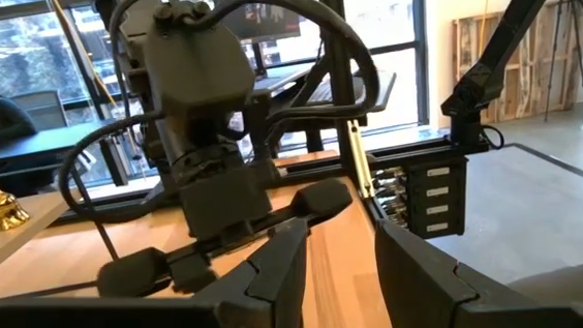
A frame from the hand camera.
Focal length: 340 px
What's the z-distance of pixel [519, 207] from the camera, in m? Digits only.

1.90

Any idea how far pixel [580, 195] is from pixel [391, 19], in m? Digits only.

2.13

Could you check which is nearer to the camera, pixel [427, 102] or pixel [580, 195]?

pixel [580, 195]

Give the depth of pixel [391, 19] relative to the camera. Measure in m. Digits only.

3.14

